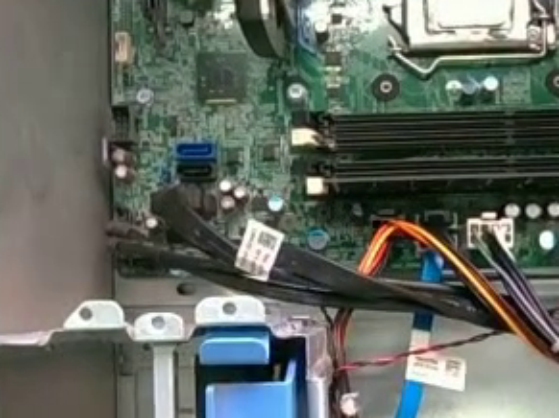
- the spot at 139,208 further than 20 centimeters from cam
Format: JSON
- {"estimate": true}
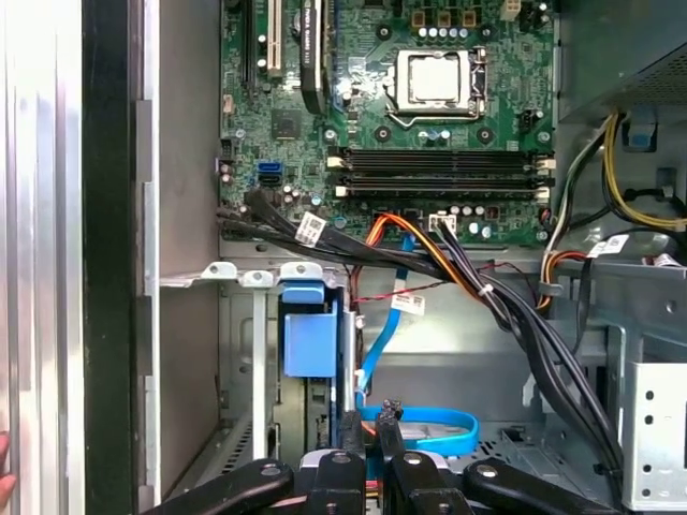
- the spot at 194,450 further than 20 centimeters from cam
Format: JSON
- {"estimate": true}
